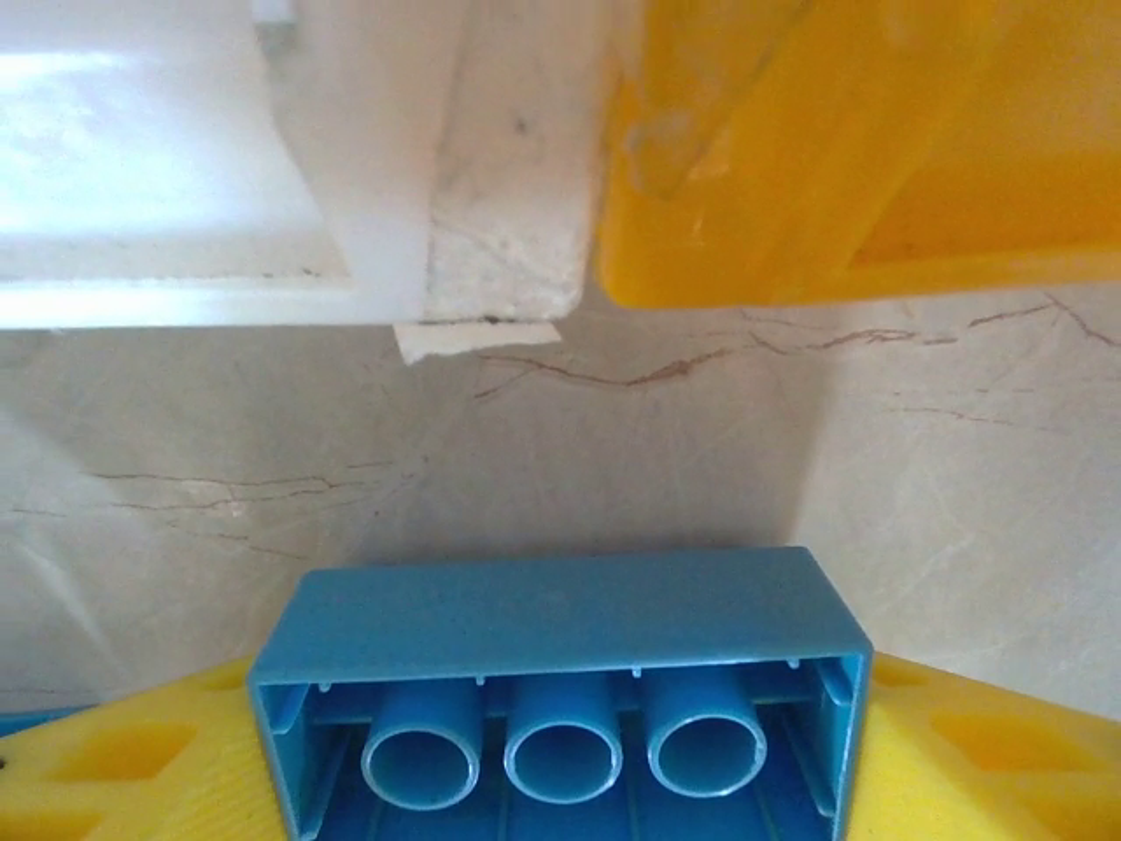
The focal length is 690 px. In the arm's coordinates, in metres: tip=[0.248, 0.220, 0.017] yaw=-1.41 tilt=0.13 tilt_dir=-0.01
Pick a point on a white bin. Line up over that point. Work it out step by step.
White bin: pixel (158, 176)
Going straight down, the gripper lands at: (563, 682)
Gap right in the image ≈ -0.024 m
Gap up in the image ≈ 0.065 m
Image right, in the arm's axes = (cos(yaw), sin(yaw)) = (cos(-1.41), sin(-1.41)) = (0.160, -0.987)
Image up, in the arm's axes = (-sin(yaw), cos(yaw)) = (0.987, 0.160)
Move = gap right * image right + gap up * image up = -0.024 * (0.160, -0.987) + 0.065 * (0.987, 0.160) = (0.060, 0.034) m
New position = tip + move = (0.248, 0.220) + (0.060, 0.034) = (0.308, 0.254) m
Length of the move = sqrt(0.060^2 + 0.034^2) = 0.069 m
Lined up before the move (within 0.02 m)? 0.069 >= 0.02, so no
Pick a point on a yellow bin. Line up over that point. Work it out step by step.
Yellow bin: pixel (841, 158)
Going straight down, the gripper lands at: (563, 682)
Gap right in the image ≈ 0.014 m
Gap up in the image ≈ 0.065 m
Image right, in the arm's axes = (cos(yaw), sin(yaw)) = (cos(-1.41), sin(-1.41)) = (0.160, -0.987)
Image up, in the arm's axes = (-sin(yaw), cos(yaw)) = (0.987, 0.160)
Move = gap right * image right + gap up * image up = 0.014 * (0.160, -0.987) + 0.065 * (0.987, 0.160) = (0.066, -0.003) m
New position = tip + move = (0.248, 0.220) + (0.066, -0.003) = (0.314, 0.217) m
Length of the move = sqrt(0.066^2 + (-0.003)^2) = 0.066 m
Lined up before the move (within 0.02 m)? 0.066 >= 0.02, so no
